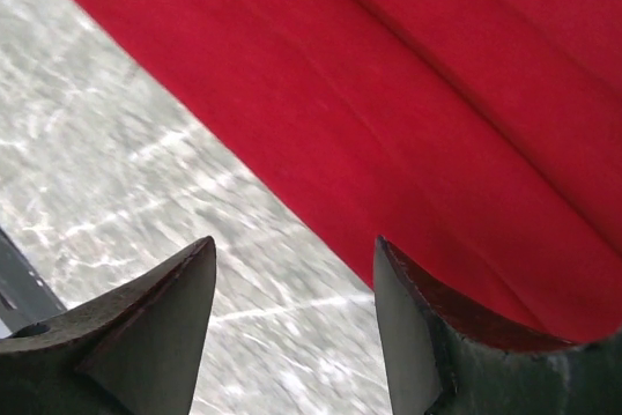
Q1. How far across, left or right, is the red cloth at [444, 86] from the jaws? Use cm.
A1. right: 5.1

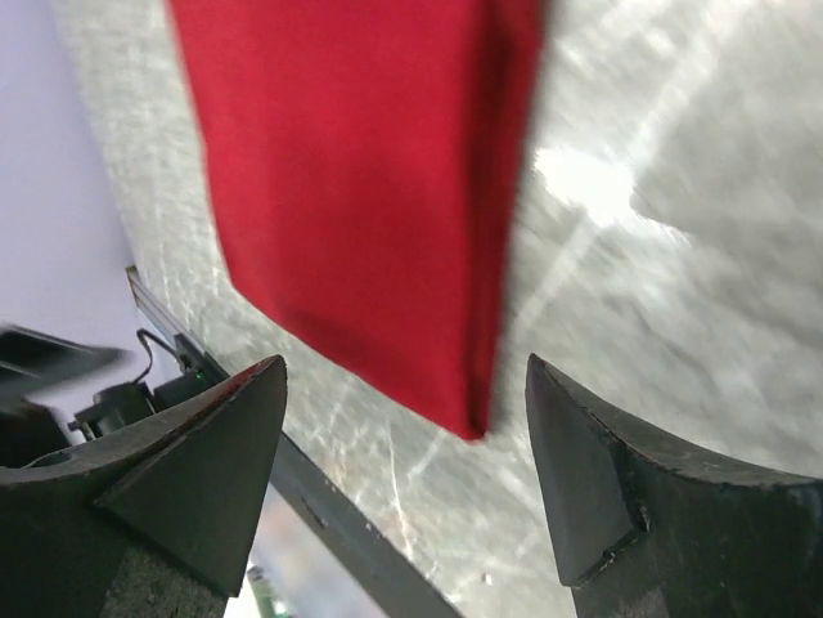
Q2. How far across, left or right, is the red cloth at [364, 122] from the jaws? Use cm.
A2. left: 2.0

